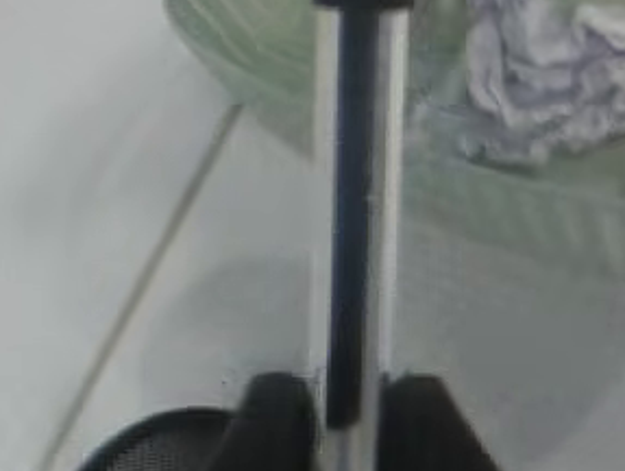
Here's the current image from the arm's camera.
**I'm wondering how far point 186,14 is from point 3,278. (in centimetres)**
16.3 centimetres

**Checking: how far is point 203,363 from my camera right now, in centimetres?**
42.9 centimetres

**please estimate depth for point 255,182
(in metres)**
0.456 metres

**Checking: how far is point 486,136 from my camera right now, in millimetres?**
396 millimetres

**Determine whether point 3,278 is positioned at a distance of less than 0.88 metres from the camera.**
yes

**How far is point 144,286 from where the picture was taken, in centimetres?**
45.3 centimetres

